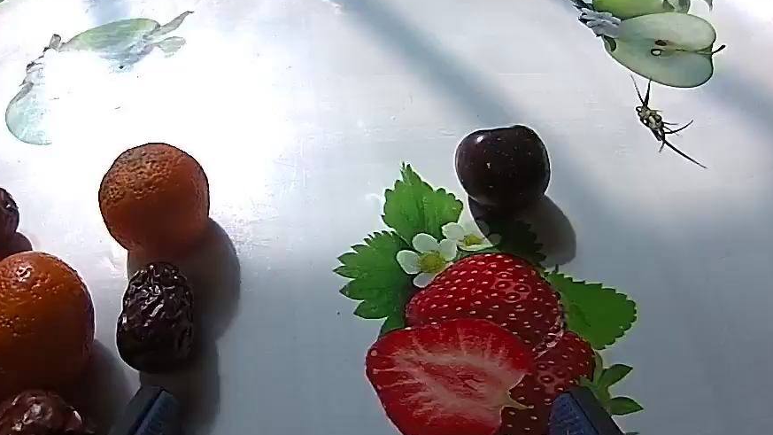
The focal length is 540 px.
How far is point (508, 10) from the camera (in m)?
0.24
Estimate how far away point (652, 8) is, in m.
0.23
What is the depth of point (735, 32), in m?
0.20
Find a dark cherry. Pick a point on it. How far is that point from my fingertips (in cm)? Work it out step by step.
Where the fingertips would meet: pixel (367, 394), depth ≈ 12.9 cm
Dark cherry: pixel (501, 167), depth ≈ 14.4 cm
Forward = object depth − fingertip depth = 14.4 − 12.9 = 1.5 cm
Right of the fingertips ≈ 3.7 cm
Down from the fingertips ≈ -5.8 cm
Straight-line distance = √(forward² + right² + down²) = √(1.5² + 3.7² + (-5.8)²) = 7.0 cm
